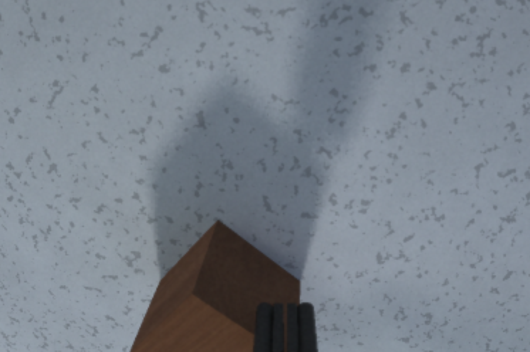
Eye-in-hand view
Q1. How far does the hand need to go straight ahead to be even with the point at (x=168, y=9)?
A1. 1.2 inches

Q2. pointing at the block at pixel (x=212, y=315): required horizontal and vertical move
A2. left by 0.7 inches; up by 0.2 inches

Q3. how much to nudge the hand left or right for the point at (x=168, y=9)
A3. left by 1.2 inches

